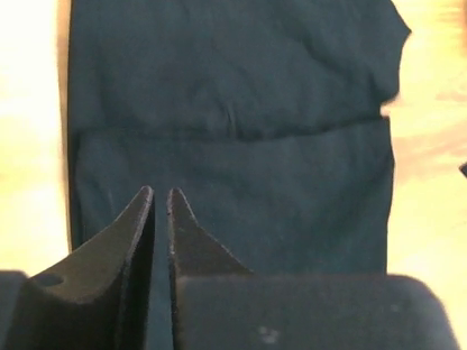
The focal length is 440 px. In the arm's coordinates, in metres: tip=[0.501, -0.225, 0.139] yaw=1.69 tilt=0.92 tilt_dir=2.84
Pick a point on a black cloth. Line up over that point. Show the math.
Black cloth: pixel (238, 30)
Going straight down, the gripper lands at: (70, 164)
Error right in the picture ≈ 0.112 m
Error up in the picture ≈ 0.084 m
Picture right, in the arm's axes = (cos(yaw), sin(yaw)) = (cos(1.69), sin(1.69)) = (-0.119, 0.993)
Picture up, in the arm's axes = (-sin(yaw), cos(yaw)) = (-0.993, -0.119)
Move = error right * picture right + error up * picture up = 0.112 * (-0.119, 0.993) + 0.084 * (-0.993, -0.119) = (-0.097, 0.101) m
Target = tip + move = (0.501, -0.225) + (-0.097, 0.101) = (0.404, -0.124) m
Distance to move = sqrt((-0.097)^2 + 0.101^2) = 0.140 m
Lined up before moving (within 0.02 m)? 0.140 >= 0.02, so no
